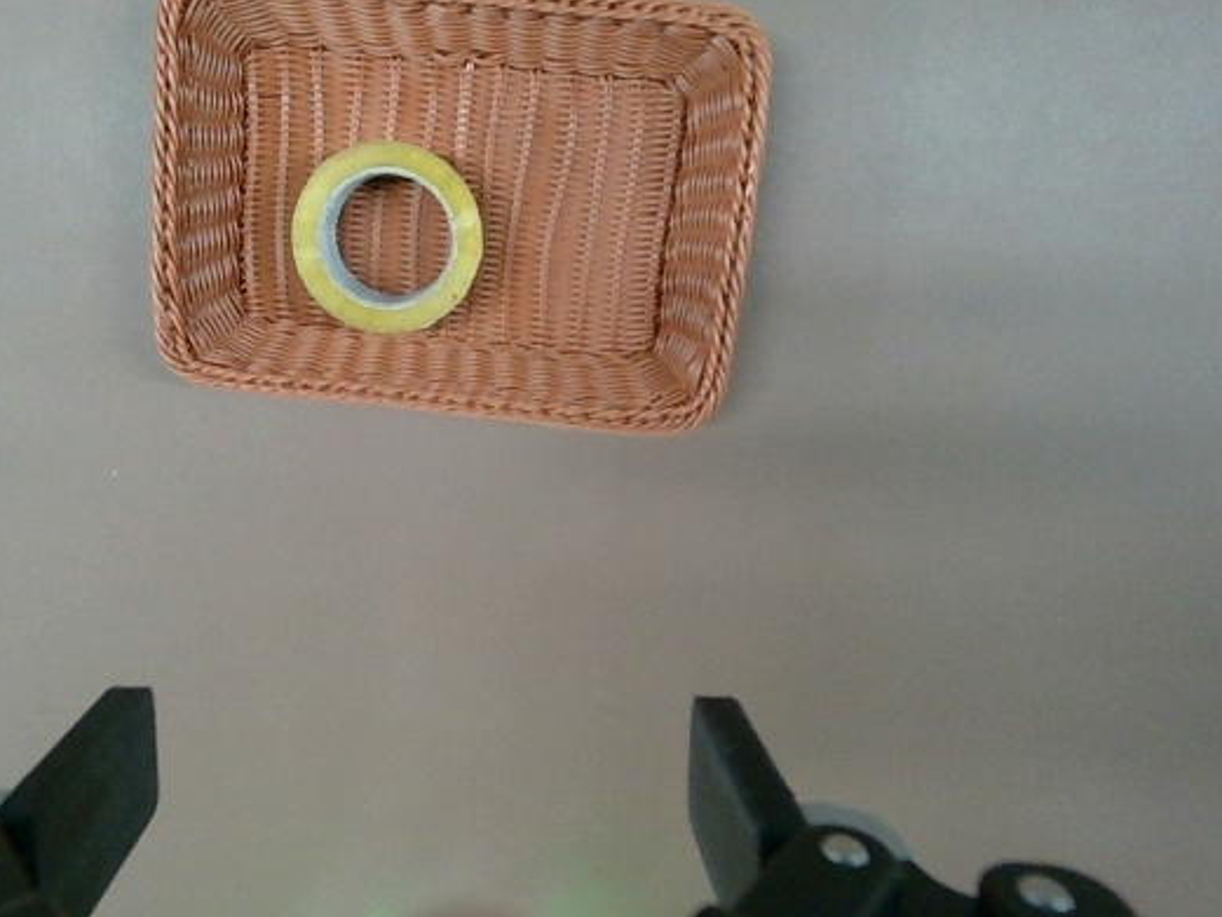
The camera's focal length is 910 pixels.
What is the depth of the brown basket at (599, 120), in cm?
52.3
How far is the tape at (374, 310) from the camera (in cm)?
53.6
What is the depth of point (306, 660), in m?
0.653
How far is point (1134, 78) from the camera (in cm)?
55.2
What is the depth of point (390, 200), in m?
0.581
